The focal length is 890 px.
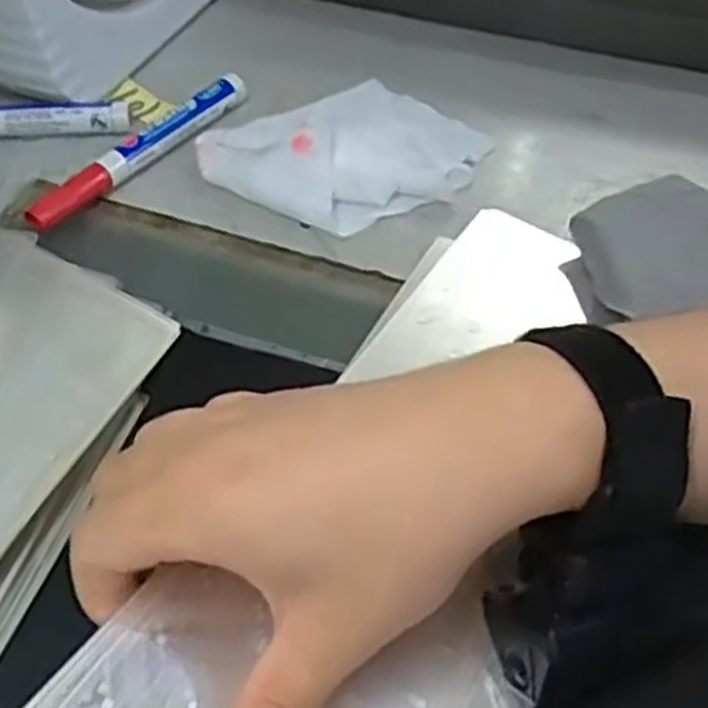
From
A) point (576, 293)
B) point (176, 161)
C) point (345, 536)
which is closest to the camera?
point (345, 536)

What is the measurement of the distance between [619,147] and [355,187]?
0.144 metres

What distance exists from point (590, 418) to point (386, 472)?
5.7cm

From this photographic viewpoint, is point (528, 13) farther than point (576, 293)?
Yes

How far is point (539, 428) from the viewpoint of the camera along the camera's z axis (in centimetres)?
24.2

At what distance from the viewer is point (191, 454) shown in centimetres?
25.6

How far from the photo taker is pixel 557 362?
0.844ft

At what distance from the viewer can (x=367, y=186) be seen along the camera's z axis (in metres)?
0.433

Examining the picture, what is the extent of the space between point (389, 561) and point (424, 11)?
40.7 cm

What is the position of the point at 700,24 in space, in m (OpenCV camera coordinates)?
(0.191, -0.182, 0.489)

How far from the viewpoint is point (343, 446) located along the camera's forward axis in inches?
9.34

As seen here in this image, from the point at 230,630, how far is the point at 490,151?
28.2cm

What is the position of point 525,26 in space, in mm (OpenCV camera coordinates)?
(103, -196, 528)

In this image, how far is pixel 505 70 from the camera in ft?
1.687

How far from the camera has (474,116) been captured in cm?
48.7

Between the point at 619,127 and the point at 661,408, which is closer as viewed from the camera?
the point at 661,408

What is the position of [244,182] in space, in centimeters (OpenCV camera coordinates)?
(-5.4, -8.5, 43.7)

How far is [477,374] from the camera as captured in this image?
0.252 meters

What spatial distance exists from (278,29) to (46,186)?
190 millimetres

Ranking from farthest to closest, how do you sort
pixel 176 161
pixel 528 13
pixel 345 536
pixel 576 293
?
pixel 528 13, pixel 176 161, pixel 576 293, pixel 345 536

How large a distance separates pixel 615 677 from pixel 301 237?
9.28 inches

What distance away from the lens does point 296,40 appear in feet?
1.801

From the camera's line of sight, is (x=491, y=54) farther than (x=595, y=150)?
Yes
